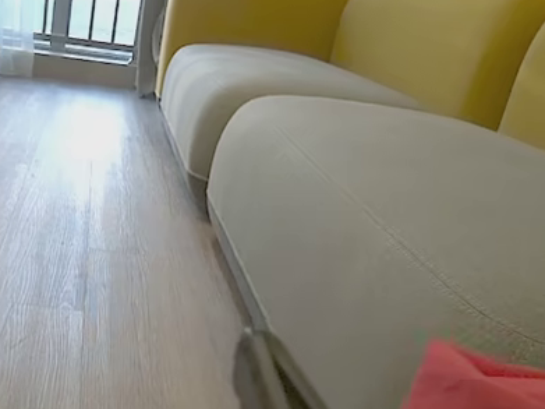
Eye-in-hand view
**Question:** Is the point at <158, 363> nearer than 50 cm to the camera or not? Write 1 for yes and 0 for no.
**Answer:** 0

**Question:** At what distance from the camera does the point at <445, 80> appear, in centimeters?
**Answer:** 190.1

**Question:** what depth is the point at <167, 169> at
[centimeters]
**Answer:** 217.0

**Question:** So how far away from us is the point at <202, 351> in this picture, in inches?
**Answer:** 44.2

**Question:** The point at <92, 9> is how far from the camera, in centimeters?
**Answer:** 374.4

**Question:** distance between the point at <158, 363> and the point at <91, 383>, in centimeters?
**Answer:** 12.5

